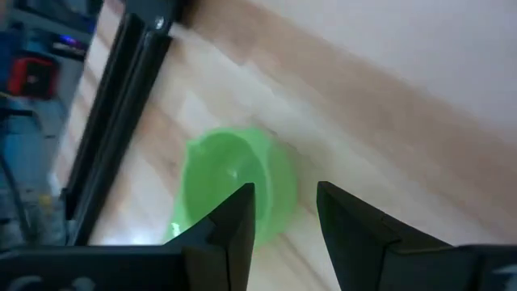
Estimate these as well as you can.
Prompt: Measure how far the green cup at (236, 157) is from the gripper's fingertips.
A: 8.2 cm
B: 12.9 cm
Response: A

